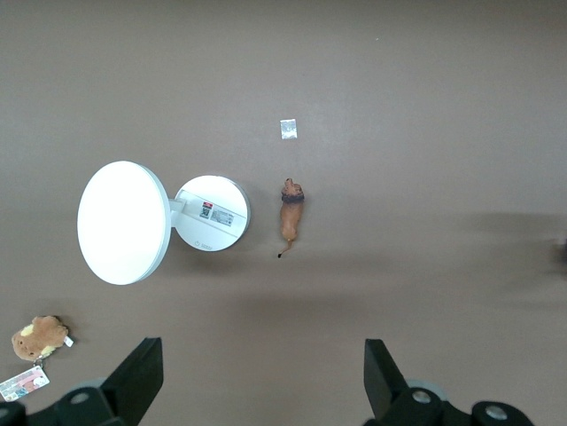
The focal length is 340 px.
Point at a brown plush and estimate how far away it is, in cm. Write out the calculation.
Pixel: (38, 339)
Edge pixels: (28, 325), (51, 352)
Size in the image = √((51 − 28)² + (352 − 325)²) = 35 px
Actual size ≈ 5.8 cm
Depth = focal length × actual size / size in the image = 340 × 5.8 / 35 = 56.3 cm
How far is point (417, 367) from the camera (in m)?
0.57
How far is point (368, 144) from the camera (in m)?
0.54
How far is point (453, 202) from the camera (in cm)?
54.4
